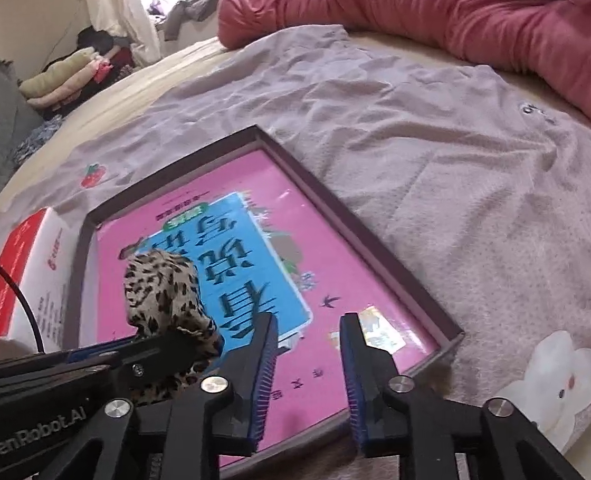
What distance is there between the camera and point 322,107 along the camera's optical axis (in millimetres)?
362

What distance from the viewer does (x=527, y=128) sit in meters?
0.246

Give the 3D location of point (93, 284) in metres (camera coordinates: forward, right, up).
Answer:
(0.268, -0.194, -0.042)

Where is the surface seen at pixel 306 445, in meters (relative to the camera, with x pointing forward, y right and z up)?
(0.126, 0.004, -0.092)

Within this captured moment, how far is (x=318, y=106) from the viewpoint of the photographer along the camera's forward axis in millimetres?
365

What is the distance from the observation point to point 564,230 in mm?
168

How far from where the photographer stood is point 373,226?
8.78 inches

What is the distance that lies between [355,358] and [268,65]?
64.1 centimetres

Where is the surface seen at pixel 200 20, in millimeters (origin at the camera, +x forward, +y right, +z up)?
(2275, -846, 1891)

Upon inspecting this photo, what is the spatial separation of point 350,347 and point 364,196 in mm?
164

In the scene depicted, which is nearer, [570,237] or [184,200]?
[570,237]

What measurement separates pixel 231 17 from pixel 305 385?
3.644 feet

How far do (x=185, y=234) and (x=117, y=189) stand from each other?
0.638ft

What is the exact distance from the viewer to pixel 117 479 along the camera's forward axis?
4.6cm

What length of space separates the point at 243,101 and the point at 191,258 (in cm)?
32.4

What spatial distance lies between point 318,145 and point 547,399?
27.9 centimetres

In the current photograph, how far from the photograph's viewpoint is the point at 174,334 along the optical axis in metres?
0.139

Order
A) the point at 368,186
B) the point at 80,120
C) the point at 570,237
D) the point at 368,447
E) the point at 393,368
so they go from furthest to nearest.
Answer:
the point at 80,120
the point at 368,186
the point at 570,237
the point at 393,368
the point at 368,447

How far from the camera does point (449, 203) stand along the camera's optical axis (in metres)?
0.214

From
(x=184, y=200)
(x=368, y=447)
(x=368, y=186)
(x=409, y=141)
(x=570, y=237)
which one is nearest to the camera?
(x=368, y=447)

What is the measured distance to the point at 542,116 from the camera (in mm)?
249

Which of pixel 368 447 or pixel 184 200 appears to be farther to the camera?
pixel 184 200

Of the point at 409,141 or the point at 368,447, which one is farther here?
the point at 409,141
